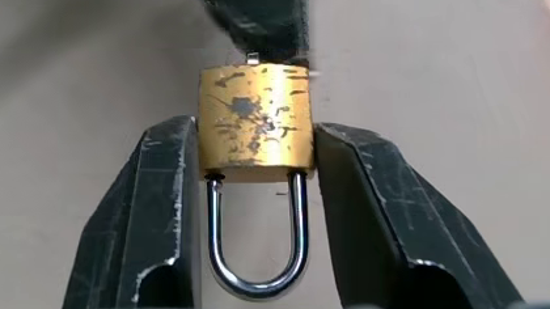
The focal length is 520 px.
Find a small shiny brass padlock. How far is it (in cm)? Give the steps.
Location: (256, 118)
Opposite edges: (252, 63), (261, 298)
Apparent size = √((261 − 252)² + (298 − 63)²) = 235 px
Actual size ≈ 4.4 cm
Distance = focal length × actual size ÷ apparent size = 520 × 4.4 ÷ 235 = 9.7 cm
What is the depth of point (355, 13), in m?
0.240
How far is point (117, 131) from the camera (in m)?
0.158
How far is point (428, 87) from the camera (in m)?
0.230
